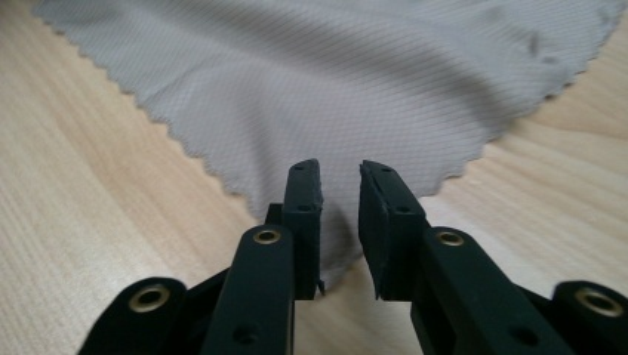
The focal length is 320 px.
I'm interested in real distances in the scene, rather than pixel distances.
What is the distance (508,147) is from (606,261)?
5.3 centimetres

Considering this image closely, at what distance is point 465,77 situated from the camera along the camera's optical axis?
15.5 cm

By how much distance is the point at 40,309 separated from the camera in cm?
11.2

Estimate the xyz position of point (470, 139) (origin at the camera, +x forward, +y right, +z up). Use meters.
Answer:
(0.141, 0.069, 0.017)

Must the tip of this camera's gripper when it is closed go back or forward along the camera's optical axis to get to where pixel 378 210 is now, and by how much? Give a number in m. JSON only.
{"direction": "back", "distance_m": 0.030}

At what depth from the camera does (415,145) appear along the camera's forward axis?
140 mm

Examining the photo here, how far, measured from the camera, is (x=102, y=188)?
5.28 inches

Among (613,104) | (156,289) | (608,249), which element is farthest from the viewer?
(613,104)

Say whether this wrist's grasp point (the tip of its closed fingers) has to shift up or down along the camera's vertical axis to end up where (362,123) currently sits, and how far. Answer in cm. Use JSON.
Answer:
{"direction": "up", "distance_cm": 3.3}

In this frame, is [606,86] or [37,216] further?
[606,86]

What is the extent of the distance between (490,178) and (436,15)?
0.346 ft

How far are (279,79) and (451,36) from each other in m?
0.091

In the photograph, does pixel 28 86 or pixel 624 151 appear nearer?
pixel 624 151

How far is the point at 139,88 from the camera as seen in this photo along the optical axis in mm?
161

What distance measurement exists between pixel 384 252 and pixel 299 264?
0.021 m

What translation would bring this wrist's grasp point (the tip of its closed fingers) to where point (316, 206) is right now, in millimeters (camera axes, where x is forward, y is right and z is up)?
(-34, -8, 1)

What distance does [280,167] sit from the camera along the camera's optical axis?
0.136 metres

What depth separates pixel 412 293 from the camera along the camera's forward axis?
0.260 ft

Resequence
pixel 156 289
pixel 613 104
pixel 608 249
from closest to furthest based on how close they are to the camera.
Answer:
pixel 156 289 < pixel 608 249 < pixel 613 104

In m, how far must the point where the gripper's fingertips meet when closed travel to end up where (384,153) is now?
0.039

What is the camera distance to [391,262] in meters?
0.078

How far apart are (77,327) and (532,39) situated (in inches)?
9.54

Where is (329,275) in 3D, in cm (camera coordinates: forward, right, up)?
(11.6, 0.6, -3.5)

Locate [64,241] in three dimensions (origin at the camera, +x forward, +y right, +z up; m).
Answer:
(0.124, -0.096, -0.025)

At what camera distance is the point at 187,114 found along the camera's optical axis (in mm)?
152

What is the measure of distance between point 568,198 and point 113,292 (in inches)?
6.93

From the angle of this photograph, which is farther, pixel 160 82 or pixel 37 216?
pixel 160 82
